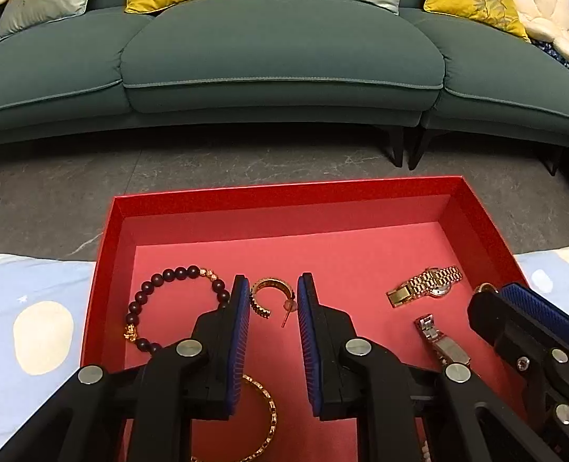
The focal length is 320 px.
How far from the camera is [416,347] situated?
180 mm

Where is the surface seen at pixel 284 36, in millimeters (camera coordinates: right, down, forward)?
(3, -383, 562)

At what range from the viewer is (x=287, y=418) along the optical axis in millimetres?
152

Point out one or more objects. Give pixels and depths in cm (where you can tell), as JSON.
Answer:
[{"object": "gold hoop earring", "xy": [266, 297]}, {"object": "gold watch", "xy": [425, 286], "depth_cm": 19.9}, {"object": "dark bead bracelet", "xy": [169, 305]}, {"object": "silver watch", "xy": [443, 338], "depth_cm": 17.3}, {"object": "red tray", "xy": [478, 214], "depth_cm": 19.5}]

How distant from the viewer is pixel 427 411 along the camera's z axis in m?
0.066

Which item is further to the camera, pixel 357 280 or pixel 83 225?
pixel 83 225

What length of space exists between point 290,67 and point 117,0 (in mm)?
712

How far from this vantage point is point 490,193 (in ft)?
2.761

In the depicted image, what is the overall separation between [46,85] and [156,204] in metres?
0.629

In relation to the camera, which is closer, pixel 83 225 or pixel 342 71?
pixel 342 71

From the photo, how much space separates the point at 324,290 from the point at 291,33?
56.6 centimetres

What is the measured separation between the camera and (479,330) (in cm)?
11.1

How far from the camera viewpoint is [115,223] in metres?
0.174

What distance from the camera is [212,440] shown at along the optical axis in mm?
140

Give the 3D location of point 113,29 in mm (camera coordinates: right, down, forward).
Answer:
(-406, -473, 586)

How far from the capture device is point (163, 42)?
0.544 m

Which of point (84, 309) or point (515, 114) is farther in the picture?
point (515, 114)

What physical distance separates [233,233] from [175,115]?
54.4cm
